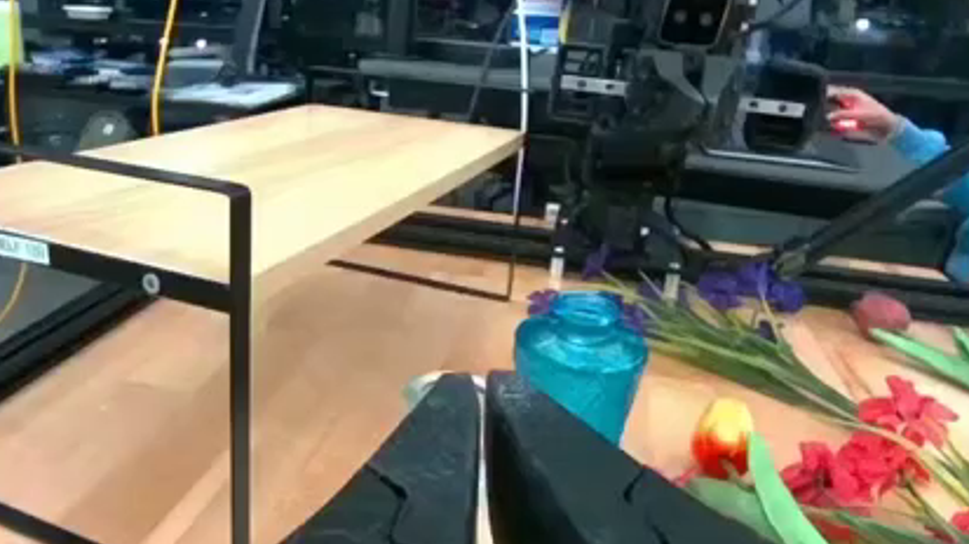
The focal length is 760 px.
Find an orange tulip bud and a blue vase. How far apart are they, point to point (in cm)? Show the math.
Orange tulip bud: pixel (721, 434), depth: about 41.9 cm
Blue vase: pixel (580, 355), depth: about 38.9 cm
Difference across the image: about 9.9 cm
Depth difference = 41.9 - 38.9 = 3.0 cm
Total distance = sqrt(difference across the image^2 + depth difference^2) = sqrt(9.9^2 + 3.0^2) = 10.3 cm
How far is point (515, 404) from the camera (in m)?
0.093
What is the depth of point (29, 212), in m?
0.330
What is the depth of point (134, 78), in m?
2.161
